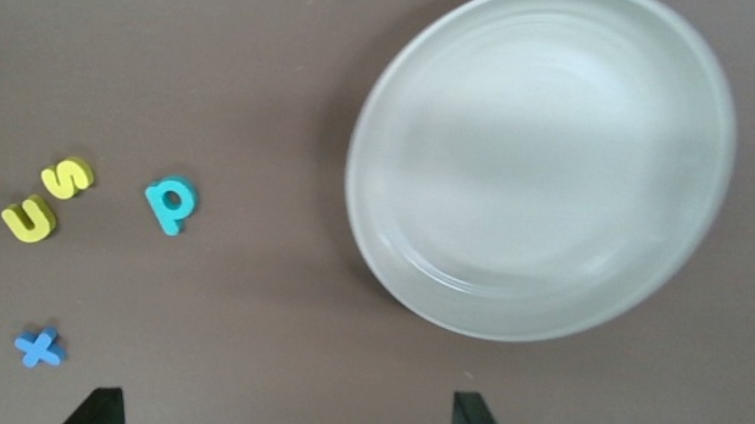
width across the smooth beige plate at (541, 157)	200mm
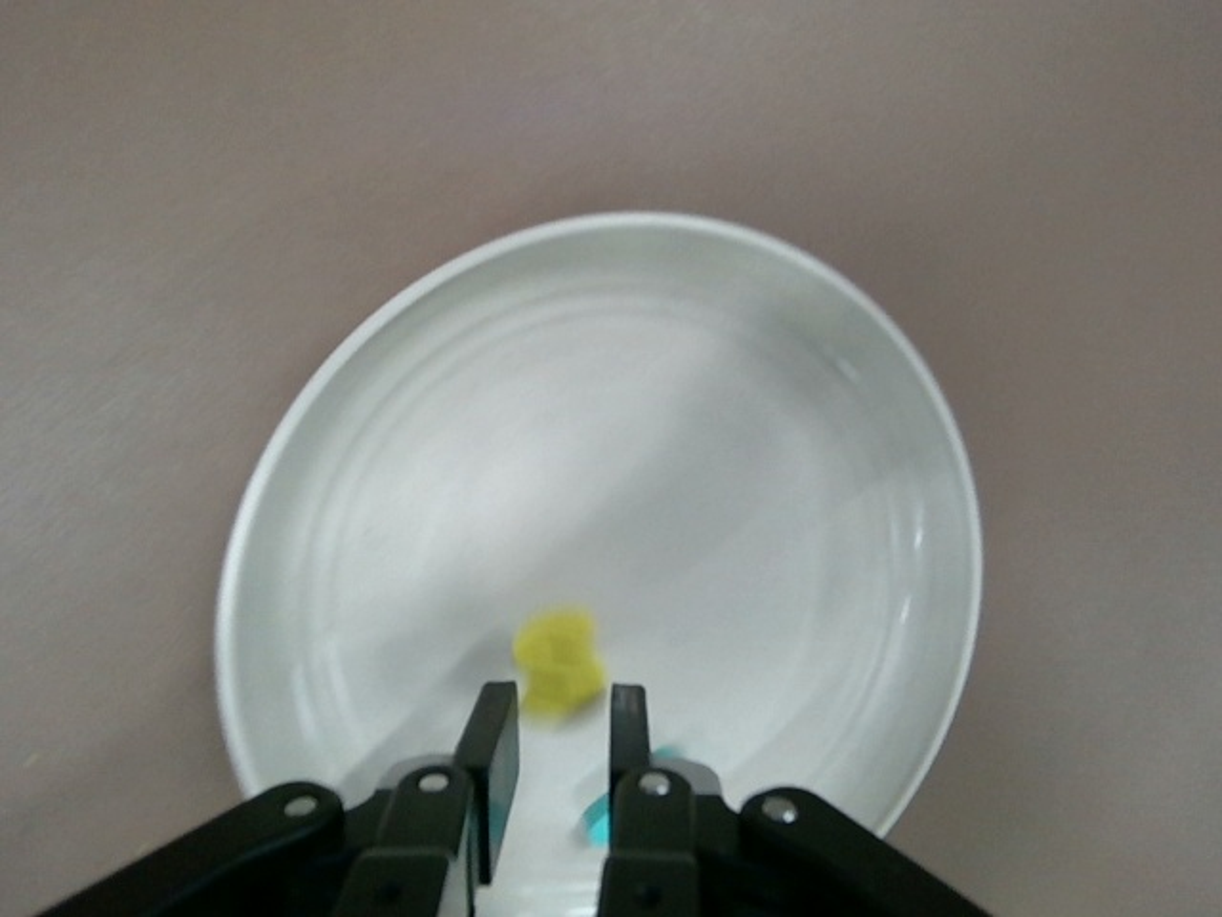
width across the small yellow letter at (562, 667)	23mm
